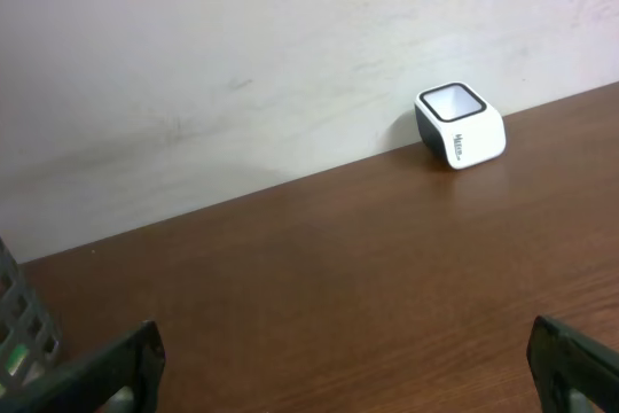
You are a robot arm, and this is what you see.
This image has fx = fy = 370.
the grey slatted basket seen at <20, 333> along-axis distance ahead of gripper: 5.3 inches.
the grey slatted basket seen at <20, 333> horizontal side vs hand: Left.
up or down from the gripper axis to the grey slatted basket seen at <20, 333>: Down.
